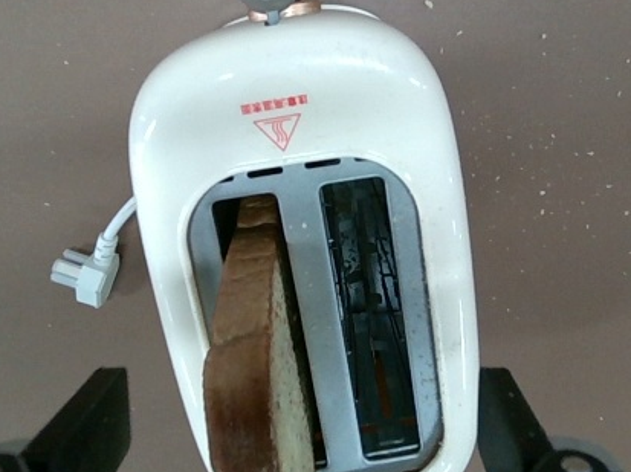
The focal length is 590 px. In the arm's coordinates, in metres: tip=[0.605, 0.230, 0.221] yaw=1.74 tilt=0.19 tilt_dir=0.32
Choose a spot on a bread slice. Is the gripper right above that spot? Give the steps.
Bread slice: at (254, 385)
Going straight down, the gripper lands at: (310, 264)
Offset right in the picture: about -0.015 m
Offset up in the picture: about -0.007 m
Picture right, in the arm's axes = (cos(yaw), sin(yaw)) = (cos(1.74), sin(1.74)) = (-0.168, 0.986)
Picture up, in the arm's axes = (-sin(yaw), cos(yaw)) = (-0.986, -0.168)
Move = offset right * picture right + offset up * picture up = -0.015 * (-0.168, 0.986) + (-0.007) * (-0.986, -0.168) = (0.009, -0.014) m
Goal = tip + move = (0.605, 0.230) + (0.009, -0.014) = (0.614, 0.216) m
Length of the move = sqrt(0.009^2 + (-0.014)^2) = 0.017 m
Lined up (within 0.02 m)? 0.017 < 0.02, so yes
